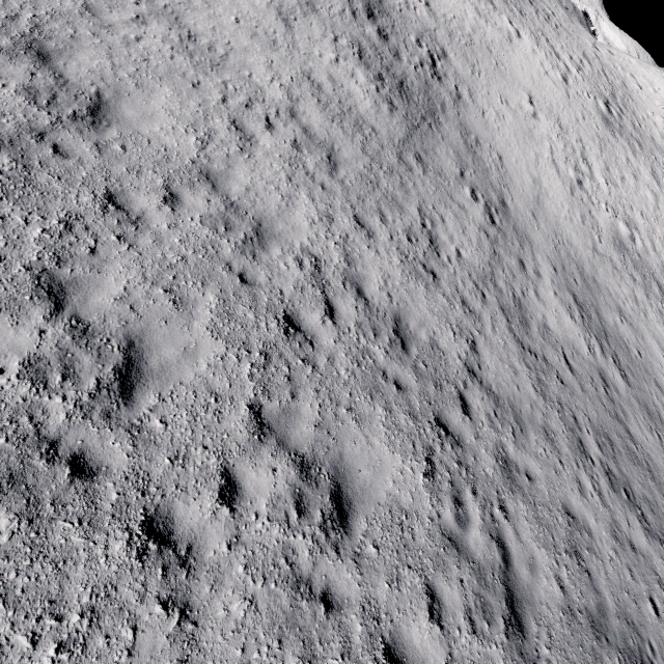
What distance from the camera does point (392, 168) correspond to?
11.3 meters

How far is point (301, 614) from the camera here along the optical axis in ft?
15.9

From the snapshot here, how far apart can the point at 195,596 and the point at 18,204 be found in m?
6.71

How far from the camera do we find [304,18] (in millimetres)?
12188

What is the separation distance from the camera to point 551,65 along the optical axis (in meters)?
23.8

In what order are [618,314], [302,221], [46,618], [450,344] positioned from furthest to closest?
1. [618,314]
2. [450,344]
3. [302,221]
4. [46,618]

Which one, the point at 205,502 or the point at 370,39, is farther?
the point at 370,39

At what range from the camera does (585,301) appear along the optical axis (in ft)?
46.3

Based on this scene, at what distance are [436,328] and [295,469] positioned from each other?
540 cm

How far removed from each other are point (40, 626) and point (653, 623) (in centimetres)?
1212

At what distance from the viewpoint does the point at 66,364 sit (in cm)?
492

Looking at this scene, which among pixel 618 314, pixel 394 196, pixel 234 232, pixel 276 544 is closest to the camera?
pixel 276 544

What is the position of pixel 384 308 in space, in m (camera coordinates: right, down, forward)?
(1.34, -0.59, 8.46)

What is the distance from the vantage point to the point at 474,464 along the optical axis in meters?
7.55

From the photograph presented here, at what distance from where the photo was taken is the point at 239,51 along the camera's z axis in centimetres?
999

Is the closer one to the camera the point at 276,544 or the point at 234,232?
the point at 276,544

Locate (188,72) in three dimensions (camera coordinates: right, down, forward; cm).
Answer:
(-378, -683, 873)

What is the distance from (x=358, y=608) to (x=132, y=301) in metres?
6.23

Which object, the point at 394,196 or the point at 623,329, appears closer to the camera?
the point at 394,196

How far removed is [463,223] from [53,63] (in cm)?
1189

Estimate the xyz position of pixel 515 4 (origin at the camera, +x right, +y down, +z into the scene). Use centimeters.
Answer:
(1406, -2514, 2550)

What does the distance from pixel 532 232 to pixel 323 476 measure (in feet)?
46.1

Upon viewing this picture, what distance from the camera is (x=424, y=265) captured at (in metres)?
9.99
